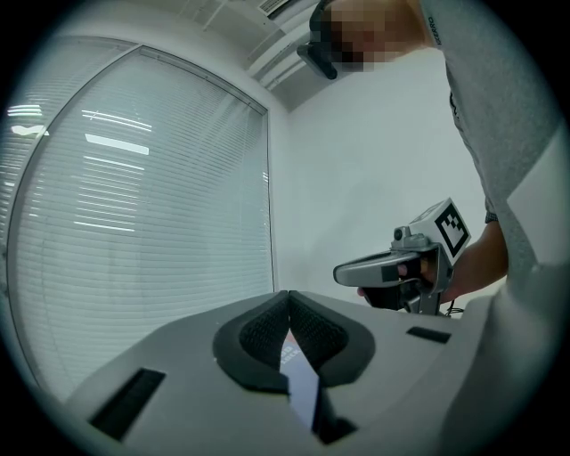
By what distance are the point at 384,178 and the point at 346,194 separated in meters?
0.24

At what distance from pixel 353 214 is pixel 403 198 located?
0.919 feet

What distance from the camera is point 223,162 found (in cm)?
58.3

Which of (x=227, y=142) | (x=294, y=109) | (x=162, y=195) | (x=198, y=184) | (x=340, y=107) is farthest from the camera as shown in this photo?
(x=294, y=109)

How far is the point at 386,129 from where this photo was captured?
60.6 centimetres

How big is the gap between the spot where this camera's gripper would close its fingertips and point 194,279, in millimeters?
450

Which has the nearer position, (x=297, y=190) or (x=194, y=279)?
(x=194, y=279)

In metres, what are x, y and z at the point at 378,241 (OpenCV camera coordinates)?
(0.477, 0.084, 0.601)

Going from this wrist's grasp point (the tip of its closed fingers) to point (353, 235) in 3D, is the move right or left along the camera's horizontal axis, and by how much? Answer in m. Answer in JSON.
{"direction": "right", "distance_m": 0.370}

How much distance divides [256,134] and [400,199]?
95.0 cm

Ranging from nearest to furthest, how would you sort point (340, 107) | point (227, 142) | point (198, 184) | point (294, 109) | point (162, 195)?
1. point (162, 195)
2. point (198, 184)
3. point (227, 142)
4. point (340, 107)
5. point (294, 109)

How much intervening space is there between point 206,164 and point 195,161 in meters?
0.05

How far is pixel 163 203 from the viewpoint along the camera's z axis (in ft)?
1.20

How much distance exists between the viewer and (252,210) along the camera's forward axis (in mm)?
659

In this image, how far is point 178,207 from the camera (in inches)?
15.91

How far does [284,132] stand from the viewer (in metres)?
1.07

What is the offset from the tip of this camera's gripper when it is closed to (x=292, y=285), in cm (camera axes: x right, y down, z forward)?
(3.6, 30.1, 64.0)

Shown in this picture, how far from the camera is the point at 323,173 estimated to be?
896 millimetres

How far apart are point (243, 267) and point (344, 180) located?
0.76 meters

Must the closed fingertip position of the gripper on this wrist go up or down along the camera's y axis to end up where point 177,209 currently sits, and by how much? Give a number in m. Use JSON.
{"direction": "up", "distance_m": 0.109}

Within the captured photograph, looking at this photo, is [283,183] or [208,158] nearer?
[208,158]

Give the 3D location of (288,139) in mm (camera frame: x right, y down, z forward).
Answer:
(27, -775, 1090)

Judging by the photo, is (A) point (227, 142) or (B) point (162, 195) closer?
(B) point (162, 195)

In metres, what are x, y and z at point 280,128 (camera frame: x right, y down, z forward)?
(-0.036, -0.856, 1.040)

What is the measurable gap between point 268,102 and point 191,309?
156.3cm

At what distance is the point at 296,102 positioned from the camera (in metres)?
1.24

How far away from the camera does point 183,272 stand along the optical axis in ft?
1.23
